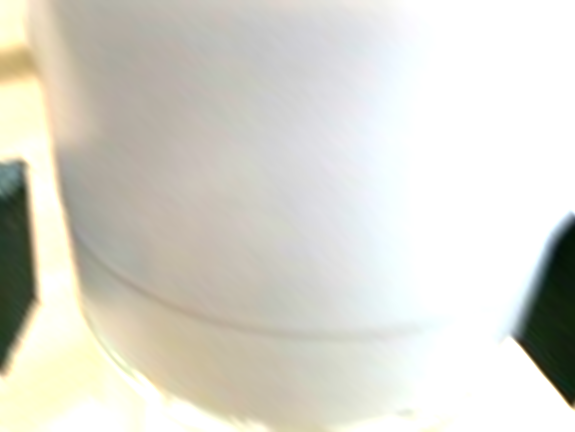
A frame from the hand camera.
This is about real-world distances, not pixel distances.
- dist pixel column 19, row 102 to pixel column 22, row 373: 15 cm
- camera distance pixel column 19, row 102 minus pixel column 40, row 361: 11 cm
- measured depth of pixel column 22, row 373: 17 cm
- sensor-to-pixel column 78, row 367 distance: 17 cm
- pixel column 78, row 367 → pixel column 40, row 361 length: 1 cm
